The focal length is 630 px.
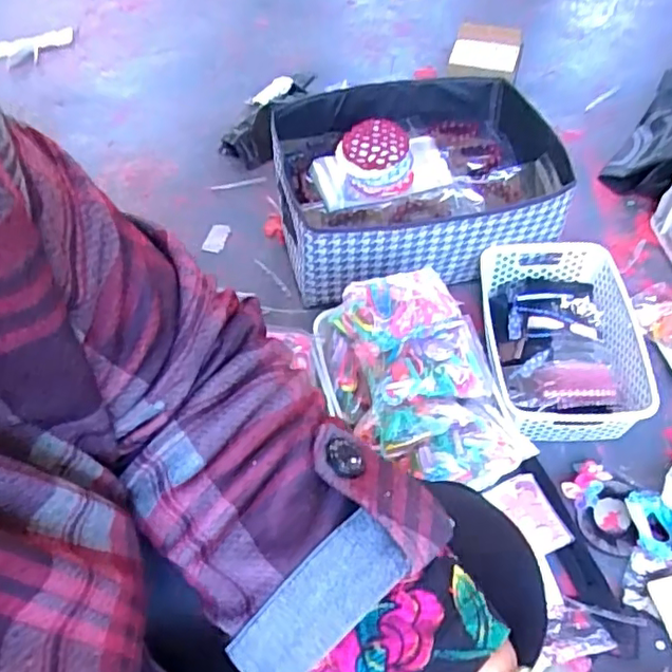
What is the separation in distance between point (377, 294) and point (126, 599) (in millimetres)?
539

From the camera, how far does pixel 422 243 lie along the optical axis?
874 millimetres

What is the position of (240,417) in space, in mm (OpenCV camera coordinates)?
(-42, 36, 272)

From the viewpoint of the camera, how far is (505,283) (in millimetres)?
970

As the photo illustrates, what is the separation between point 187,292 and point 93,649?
14.0cm

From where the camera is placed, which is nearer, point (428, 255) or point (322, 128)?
point (428, 255)

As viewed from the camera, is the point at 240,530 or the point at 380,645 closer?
the point at 380,645

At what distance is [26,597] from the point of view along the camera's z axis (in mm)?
193

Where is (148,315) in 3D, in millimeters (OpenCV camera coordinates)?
(-74, -8, 246)

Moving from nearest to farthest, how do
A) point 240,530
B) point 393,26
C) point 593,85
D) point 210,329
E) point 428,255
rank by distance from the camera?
1. point 240,530
2. point 210,329
3. point 428,255
4. point 593,85
5. point 393,26

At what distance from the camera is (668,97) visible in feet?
3.791

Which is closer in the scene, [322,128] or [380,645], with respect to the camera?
[380,645]

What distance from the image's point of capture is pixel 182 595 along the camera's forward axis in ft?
1.154

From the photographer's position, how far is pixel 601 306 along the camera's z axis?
92.9 centimetres

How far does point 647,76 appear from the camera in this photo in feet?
4.381

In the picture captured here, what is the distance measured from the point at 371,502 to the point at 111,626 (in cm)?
10.5

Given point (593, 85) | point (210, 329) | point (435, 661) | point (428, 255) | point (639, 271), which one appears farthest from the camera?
point (593, 85)

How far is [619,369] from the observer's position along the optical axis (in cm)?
86.4

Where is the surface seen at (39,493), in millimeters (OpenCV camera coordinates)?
(-99, 53, 208)

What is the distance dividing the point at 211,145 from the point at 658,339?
930mm

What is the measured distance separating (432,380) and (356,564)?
0.497m

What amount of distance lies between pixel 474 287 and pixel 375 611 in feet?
2.679

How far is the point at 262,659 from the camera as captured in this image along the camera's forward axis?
25.0 cm
